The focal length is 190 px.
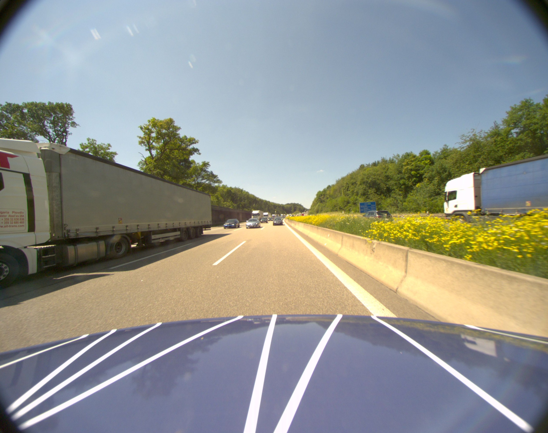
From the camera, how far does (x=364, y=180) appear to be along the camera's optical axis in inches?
2606

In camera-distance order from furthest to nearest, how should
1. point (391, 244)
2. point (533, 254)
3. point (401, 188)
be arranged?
point (401, 188) → point (391, 244) → point (533, 254)

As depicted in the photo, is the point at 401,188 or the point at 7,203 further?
the point at 401,188

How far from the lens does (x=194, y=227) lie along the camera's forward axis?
1534cm

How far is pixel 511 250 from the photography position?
2.29 m

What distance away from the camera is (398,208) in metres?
55.0

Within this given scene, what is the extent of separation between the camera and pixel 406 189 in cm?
5507

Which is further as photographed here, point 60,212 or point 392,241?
point 60,212

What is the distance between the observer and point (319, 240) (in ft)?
34.7

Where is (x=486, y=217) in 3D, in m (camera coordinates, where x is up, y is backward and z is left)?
(0.07, -12.52, -13.74)

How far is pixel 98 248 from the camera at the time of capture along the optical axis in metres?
7.22

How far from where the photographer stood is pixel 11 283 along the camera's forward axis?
4.90 metres

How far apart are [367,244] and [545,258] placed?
363 cm

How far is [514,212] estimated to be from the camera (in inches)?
444

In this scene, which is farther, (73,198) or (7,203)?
(73,198)

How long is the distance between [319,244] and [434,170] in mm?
42138

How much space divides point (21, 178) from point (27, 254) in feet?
6.71

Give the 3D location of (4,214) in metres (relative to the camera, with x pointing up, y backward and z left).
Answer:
(0.12, -4.78, 6.72)

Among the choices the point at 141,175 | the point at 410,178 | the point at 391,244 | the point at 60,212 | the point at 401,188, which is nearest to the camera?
the point at 391,244

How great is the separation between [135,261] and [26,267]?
2979 mm

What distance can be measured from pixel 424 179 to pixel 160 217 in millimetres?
58146

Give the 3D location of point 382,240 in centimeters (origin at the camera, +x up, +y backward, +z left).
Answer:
(-57, -509, -285)

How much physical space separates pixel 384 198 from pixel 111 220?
63162mm
